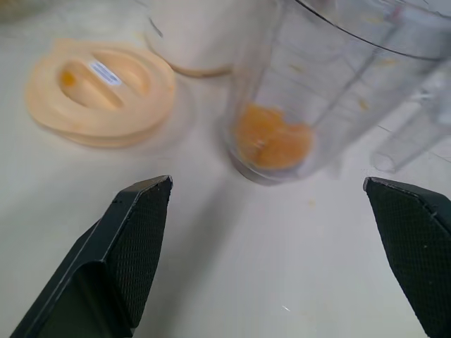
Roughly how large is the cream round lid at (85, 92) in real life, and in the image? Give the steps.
Physical span ≈ 13.0 cm
Edges: (27, 87), (173, 100)
Span in pixels = sqrt((173 - 27)^2 + (100 - 87)^2) = 147 px
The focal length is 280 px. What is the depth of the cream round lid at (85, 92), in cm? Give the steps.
Depth = focal length * physical span / span in pixels = 280 * 13.0 / 147 = 24.8 cm
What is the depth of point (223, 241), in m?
0.228
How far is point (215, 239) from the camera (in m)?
0.227
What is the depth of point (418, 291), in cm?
7.2
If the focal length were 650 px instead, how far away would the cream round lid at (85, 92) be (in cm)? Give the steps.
Depth = focal length * physical span / span in pixels = 650 * 13.0 / 147 = 57.5 cm
